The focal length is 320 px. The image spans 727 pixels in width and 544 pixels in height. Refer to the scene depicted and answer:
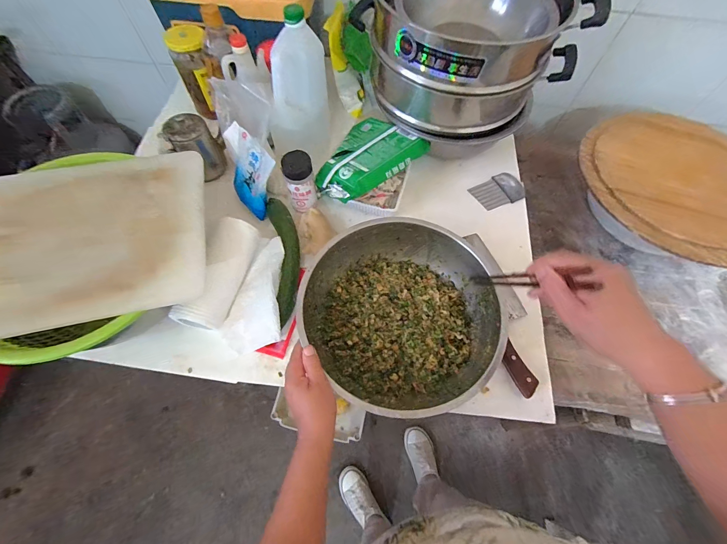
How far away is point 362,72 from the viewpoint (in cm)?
77.0

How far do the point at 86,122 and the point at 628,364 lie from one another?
1.560 m

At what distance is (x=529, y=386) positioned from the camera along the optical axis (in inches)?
20.28

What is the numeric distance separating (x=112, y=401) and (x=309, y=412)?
1.436m

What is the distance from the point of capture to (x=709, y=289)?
2.451 ft

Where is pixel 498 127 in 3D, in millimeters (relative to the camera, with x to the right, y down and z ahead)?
(305, -327, 718)

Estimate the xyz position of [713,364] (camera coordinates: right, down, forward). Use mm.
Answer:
(749, 198, 679)

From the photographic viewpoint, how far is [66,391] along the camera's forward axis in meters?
1.332

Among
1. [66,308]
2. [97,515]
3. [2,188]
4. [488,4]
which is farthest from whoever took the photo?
[97,515]

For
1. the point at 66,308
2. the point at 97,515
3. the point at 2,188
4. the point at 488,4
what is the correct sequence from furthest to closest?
the point at 97,515 → the point at 488,4 → the point at 2,188 → the point at 66,308

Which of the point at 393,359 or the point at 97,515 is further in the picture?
the point at 97,515

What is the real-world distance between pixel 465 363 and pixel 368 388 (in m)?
0.161

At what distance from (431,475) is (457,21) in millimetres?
1256

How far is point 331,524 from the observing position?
1.161 metres

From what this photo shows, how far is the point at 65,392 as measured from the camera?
1332 mm

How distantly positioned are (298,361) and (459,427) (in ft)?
3.406

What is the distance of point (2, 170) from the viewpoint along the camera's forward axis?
42.26 inches

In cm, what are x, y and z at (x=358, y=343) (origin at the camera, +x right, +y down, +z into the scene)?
(-0.8, 11.7, 51.6)

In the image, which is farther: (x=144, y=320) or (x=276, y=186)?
(x=276, y=186)

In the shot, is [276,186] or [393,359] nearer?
[393,359]

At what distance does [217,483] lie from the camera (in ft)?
3.825

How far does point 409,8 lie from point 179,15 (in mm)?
508

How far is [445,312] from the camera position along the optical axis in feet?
1.743
